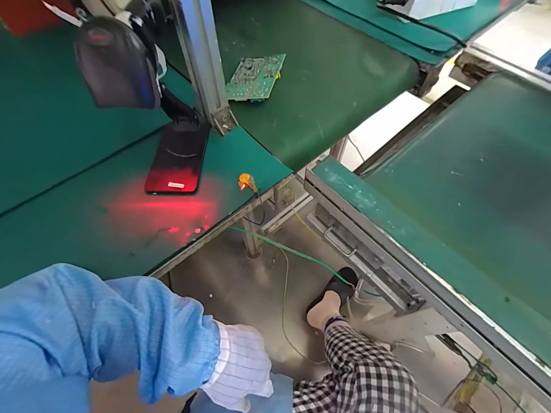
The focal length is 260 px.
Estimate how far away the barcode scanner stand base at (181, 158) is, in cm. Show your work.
Endpoints: (185, 121), (169, 194)
True size: about 12.3 cm
Apparent size = sqrt((185 - 169)^2 + (194 - 121)^2) = 75 px
Depth = focal length * true size / apparent size = 260 * 12.3 / 75 = 42.6 cm
